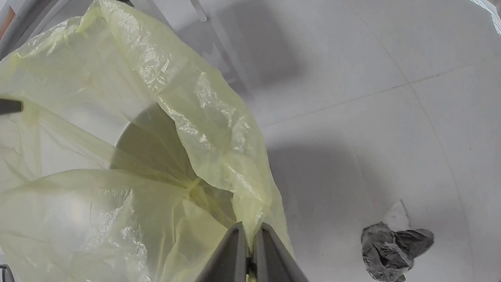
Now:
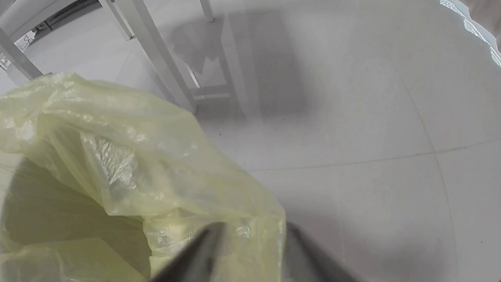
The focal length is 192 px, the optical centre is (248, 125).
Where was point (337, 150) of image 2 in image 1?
[328, 96]
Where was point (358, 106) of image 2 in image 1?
[339, 60]
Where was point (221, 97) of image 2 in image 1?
[232, 79]
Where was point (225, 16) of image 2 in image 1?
[213, 15]
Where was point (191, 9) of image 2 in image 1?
[183, 15]
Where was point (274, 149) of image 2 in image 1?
[281, 106]
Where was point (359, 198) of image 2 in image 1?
[352, 127]
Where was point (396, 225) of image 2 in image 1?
[387, 142]
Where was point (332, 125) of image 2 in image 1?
[321, 79]
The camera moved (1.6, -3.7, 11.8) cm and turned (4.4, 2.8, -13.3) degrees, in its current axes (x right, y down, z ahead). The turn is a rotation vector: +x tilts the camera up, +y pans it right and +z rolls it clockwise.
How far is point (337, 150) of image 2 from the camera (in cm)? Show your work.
Same point in image 1: (328, 96)
Lens distortion: too large to triangulate
Estimated depth ≈ 33.2 cm
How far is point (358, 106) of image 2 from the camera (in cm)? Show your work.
Same point in image 1: (339, 60)
Lens distortion: too large to triangulate
Estimated depth ≈ 37.0 cm
